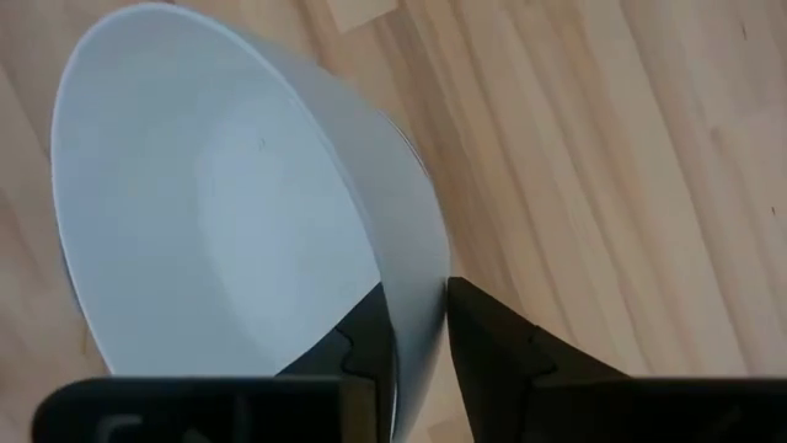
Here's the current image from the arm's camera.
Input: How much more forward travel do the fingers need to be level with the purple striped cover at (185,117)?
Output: Not in the image.
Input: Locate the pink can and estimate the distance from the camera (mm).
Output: Not in view.
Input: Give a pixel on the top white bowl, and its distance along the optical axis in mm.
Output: (221,211), 159 mm
